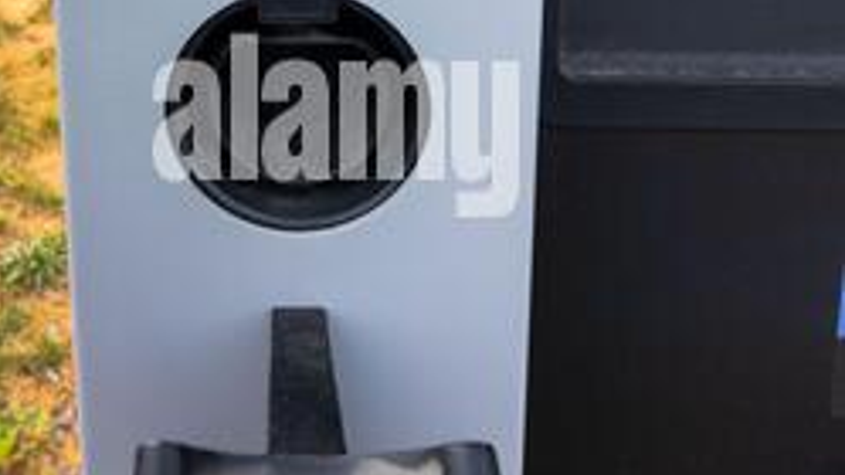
distance from camera to the black circular port cover? Measure in m. Seen from the camera, the black circular port cover lies at a depth of 0.756 meters.
distance from camera to the point at [303, 110]? Measure in m. Seen from the camera, the point at [303, 110] lies at a depth of 0.759 meters.
distance from camera to the point at [93, 324]? Measure in m. Seen from the camera, the point at [93, 324] lies at a depth of 0.753 meters.
distance from camera to the point at [337, 239]? Measure in m. Seen from the camera, the point at [337, 239] lies at a depth of 0.745 meters.
distance from camera to the point at [463, 273]? Measure in m. Seen from the camera, the point at [463, 273] lies at a depth of 0.747 meters.
